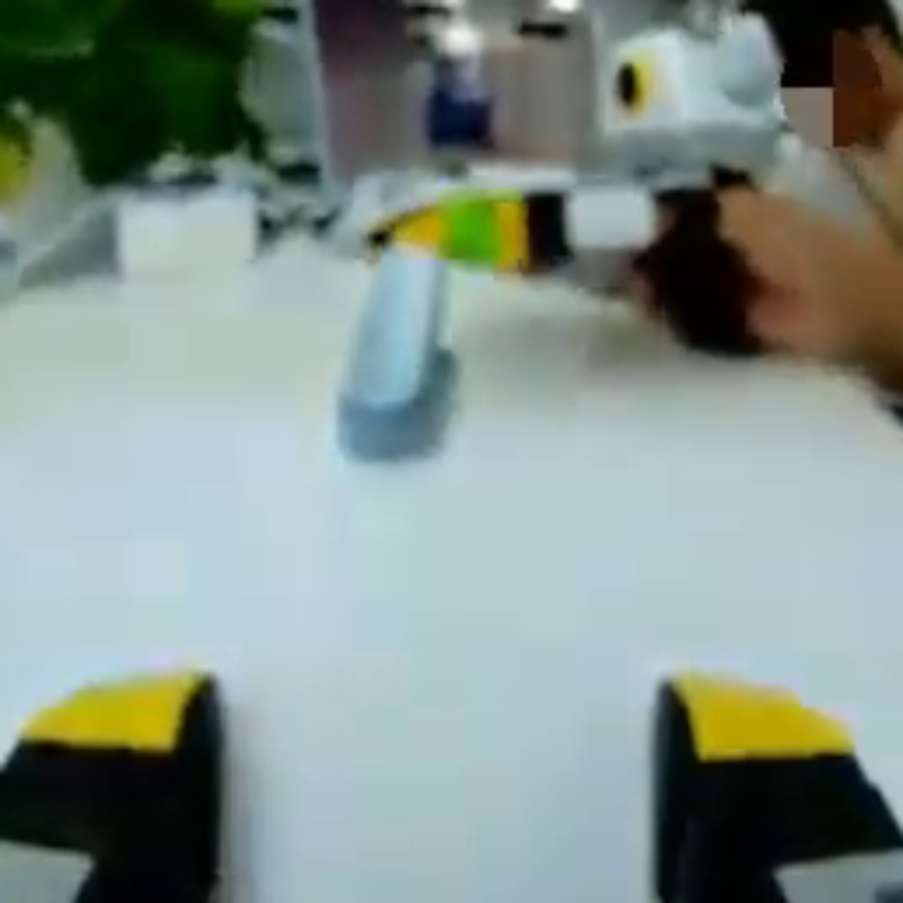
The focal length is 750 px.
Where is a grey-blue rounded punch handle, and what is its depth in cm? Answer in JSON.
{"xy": [400, 383], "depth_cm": 19.6}
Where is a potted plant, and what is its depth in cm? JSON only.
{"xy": [89, 50], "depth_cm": 40.4}
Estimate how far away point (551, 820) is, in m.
0.10
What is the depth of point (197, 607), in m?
0.15
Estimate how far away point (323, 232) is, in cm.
60.9
